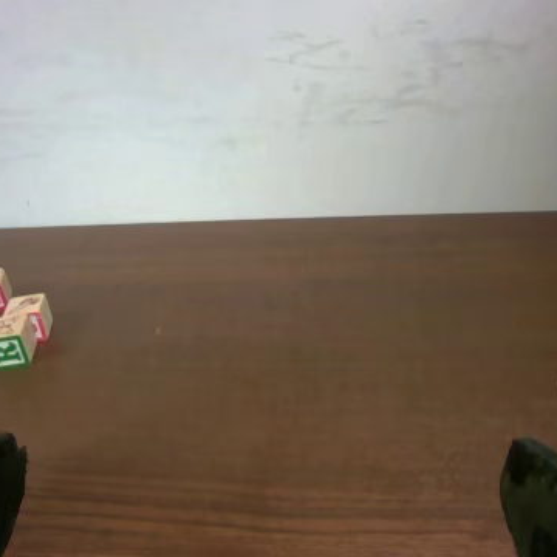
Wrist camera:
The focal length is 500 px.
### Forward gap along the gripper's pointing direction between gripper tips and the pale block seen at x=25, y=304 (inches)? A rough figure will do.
The pale block seen at x=25, y=304: 12 inches.

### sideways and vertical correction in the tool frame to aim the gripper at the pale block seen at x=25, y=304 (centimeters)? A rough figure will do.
Shift 20 centimeters left and 13 centimeters down.

